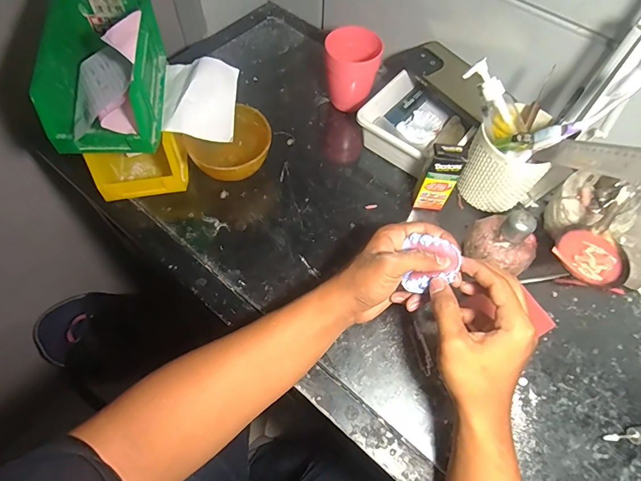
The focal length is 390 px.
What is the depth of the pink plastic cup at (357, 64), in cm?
59.0
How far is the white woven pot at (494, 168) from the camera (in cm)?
49.9
